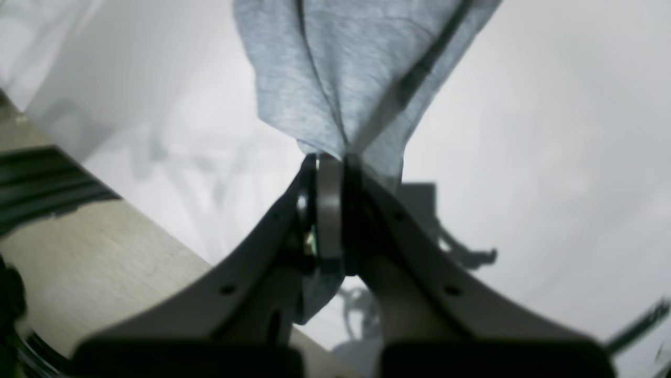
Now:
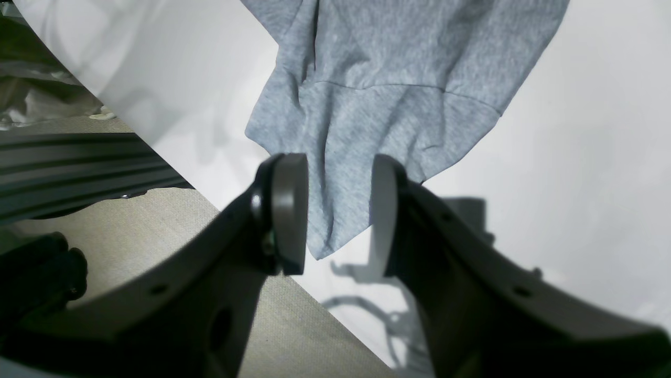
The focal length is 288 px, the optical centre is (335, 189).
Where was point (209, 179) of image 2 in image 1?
[149, 195]
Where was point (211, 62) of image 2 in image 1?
[142, 74]
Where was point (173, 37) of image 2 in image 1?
[97, 47]
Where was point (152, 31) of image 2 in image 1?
[72, 41]
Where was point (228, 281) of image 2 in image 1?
on the gripper
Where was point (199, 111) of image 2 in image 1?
[132, 125]
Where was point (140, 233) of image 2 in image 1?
[76, 247]
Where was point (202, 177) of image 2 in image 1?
[140, 193]
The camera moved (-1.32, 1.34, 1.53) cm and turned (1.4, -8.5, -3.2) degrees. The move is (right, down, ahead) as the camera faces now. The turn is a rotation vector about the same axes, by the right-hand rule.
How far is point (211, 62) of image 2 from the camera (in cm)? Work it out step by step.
In image 1: (142, 74)
Lens distortion: small
Without the rotation = (142, 74) rotated by (-1.4, 8.5, 3.2) degrees = (206, 82)
Disparity in y = 82 - 62 = 20 px
Pixels from centre = 82 - 189 = -107 px
Depth = (focal length * move down - pixels from centre * move ahead) / disparity = (288 * 1.34 - (-107) * 1.53) / 20 = (385.92 - (-163.71)) / 20 = 549.63 / 20 = 27.5 cm
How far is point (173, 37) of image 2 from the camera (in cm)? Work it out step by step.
In image 1: (97, 47)
Lens distortion: small
Without the rotation = (97, 47) rotated by (-1.4, 8.5, 3.2) degrees = (170, 58)
Disparity in y = 58 - 37 = 21 px
Pixels from centre = 58 - 189 = -131 px
Depth = (focal length * move down - pixels from centre * move ahead) / disparity = (288 * 1.34 - (-131) * 1.53) / 21 = (385.92 - (-200.43)) / 21 = 586.35 / 21 = 27.9 cm
